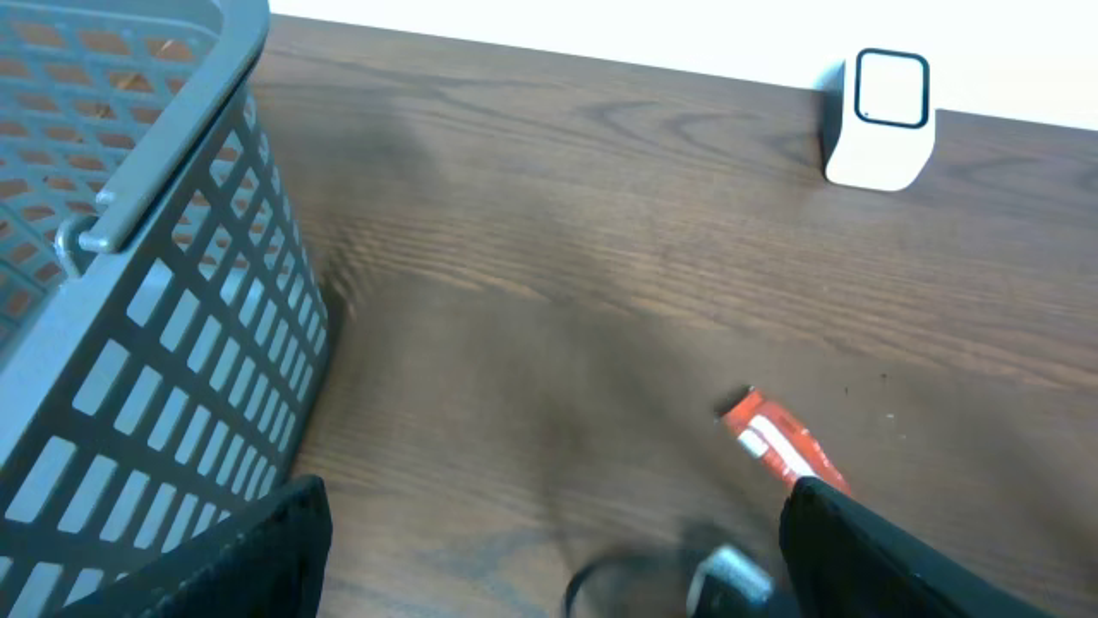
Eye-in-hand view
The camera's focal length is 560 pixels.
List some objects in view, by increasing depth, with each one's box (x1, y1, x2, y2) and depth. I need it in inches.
gray plastic basket: [0, 0, 328, 616], 8.8 in
red and white packet: [721, 388, 851, 494], 17.0 in

